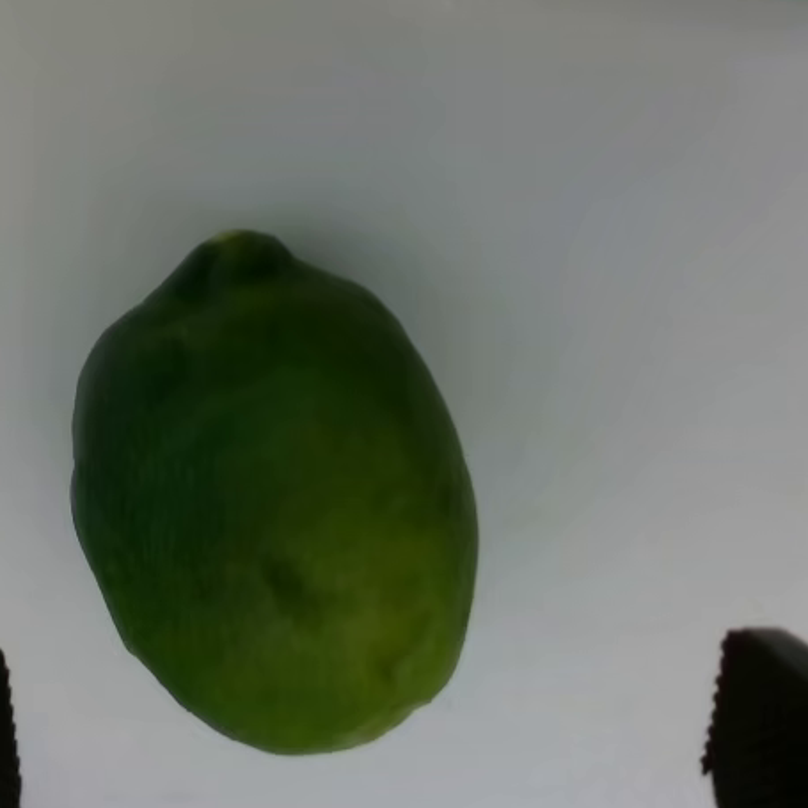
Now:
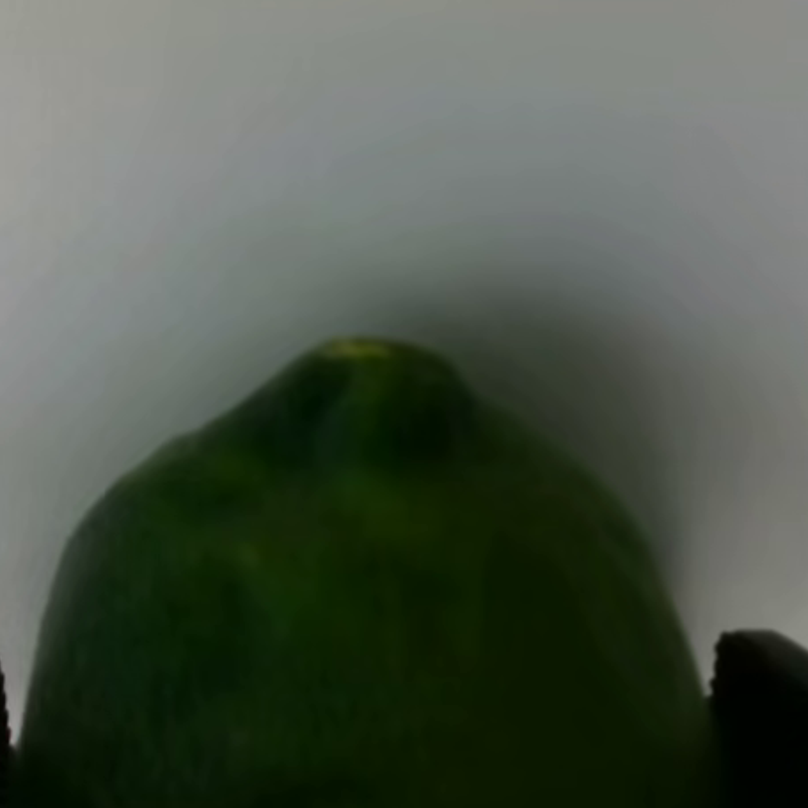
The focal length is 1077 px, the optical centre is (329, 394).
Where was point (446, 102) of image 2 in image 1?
[251, 112]
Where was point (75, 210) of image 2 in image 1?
[27, 192]
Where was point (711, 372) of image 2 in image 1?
[431, 266]
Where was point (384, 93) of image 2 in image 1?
[213, 109]
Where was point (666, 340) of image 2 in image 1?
[402, 248]
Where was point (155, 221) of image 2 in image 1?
[79, 195]
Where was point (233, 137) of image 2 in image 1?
[124, 141]
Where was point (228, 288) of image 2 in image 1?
[128, 235]
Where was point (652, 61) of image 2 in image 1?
[369, 81]
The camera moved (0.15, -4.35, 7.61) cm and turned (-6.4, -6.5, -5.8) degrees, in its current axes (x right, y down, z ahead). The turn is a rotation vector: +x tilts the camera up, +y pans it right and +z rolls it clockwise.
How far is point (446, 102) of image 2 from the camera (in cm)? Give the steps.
In image 1: (251, 112)
Lens distortion: small
Corrected for the turn = (251, 112) rotated by (6.4, 6.5, 5.8) degrees = (409, -21)
Shift in y = -21 - 102 = -123 px
Pixels from centre = -21 - 394 = -415 px
Depth = (focal length * move down - pixels from centre * move ahead) / shift = (1077 * (-4.35) - (-415) * 7.61) / (-123) = (-4684.95 - (-3158.15)) / (-123) = -1526.8 / (-123) = 12.4 cm
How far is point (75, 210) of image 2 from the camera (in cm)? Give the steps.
In image 1: (27, 192)
Lens distortion: small
Corrected for the turn = (27, 192) rotated by (6.4, 6.5, 5.8) degrees = (176, 47)
Shift in y = 47 - 210 = -163 px
Pixels from centre = 47 - 394 = -347 px
Depth = (focal length * move down - pixels from centre * move ahead) / shift = (1077 * (-4.35) - (-347) * 7.61) / (-163) = (-4684.95 - (-2640.67)) / (-163) = -2044.28 / (-163) = 12.5 cm
